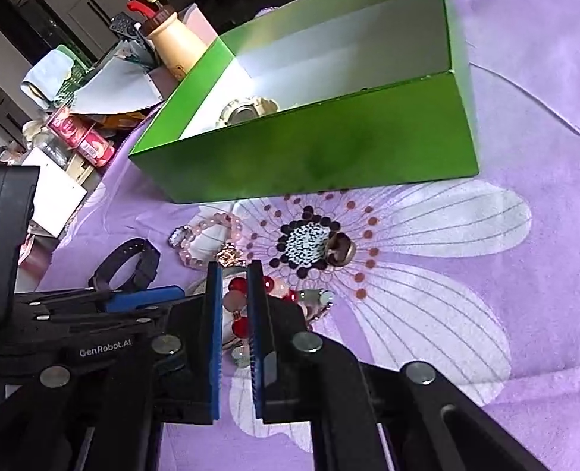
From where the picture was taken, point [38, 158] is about 46 centimeters away.
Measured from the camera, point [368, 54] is 32 centimeters away.
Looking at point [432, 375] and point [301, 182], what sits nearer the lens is point [432, 375].
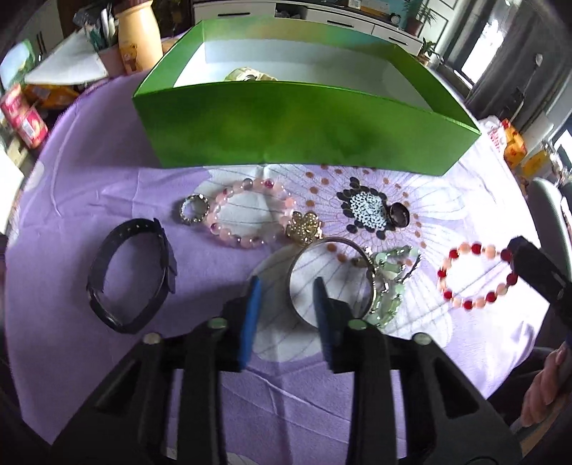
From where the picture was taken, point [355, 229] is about 15 centimeters away.
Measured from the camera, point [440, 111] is 17 centimeters away.
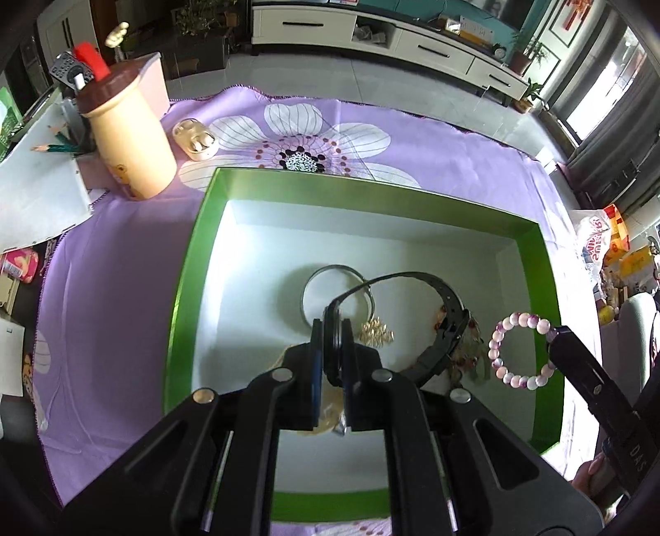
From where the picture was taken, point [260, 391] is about 7 centimeters away.
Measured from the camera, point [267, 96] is 29 centimeters away.
